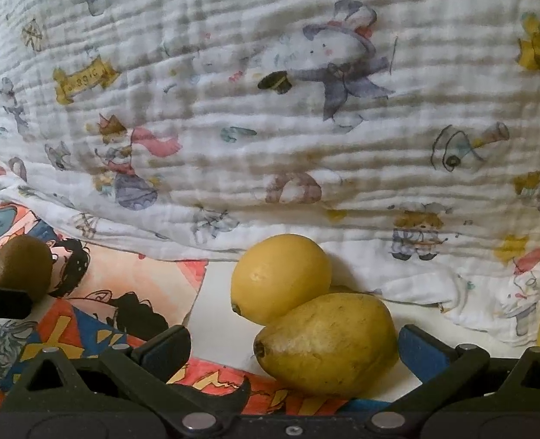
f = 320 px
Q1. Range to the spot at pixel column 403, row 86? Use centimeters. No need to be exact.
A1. 15cm

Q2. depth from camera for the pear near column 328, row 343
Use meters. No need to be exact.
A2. 0.13m

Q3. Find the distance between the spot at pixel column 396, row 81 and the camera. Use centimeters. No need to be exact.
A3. 15cm

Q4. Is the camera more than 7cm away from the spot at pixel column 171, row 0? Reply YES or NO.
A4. YES

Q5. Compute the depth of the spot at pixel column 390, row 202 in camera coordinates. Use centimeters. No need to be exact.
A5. 19cm

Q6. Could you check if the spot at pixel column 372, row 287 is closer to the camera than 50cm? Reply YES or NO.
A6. YES

